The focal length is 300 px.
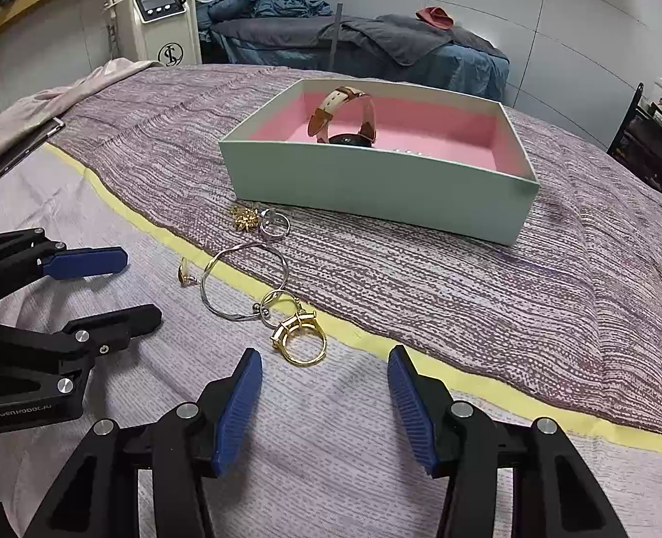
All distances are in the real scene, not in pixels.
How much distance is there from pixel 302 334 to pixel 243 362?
0.122 feet

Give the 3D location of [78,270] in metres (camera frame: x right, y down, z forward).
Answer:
(-0.151, 0.000, 0.134)

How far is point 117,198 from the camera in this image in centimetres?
21.7

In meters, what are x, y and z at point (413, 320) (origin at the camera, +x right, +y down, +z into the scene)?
(0.039, 0.024, 0.138)

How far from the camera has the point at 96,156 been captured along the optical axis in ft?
0.823

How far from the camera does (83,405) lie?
0.338 feet

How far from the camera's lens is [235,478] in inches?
3.56

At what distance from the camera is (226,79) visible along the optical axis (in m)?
0.415

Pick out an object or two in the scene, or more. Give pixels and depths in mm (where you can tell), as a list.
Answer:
- white machine [155,8]
- silver bangle [245,288]
- tablet [18,155]
- silver ring [274,224]
- gold star charm [245,218]: 190 mm
- tan-strapped watch [344,114]

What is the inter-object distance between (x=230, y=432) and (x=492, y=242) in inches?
6.90

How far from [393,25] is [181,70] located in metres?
0.624

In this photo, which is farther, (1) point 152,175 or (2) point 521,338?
(1) point 152,175

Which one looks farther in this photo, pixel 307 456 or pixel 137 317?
pixel 137 317

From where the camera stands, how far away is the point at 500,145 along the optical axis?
8.44 inches

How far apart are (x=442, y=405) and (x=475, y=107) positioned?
26.3 cm

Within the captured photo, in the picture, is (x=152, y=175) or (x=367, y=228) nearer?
(x=367, y=228)

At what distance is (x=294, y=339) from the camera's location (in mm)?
135

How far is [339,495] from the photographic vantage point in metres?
0.087
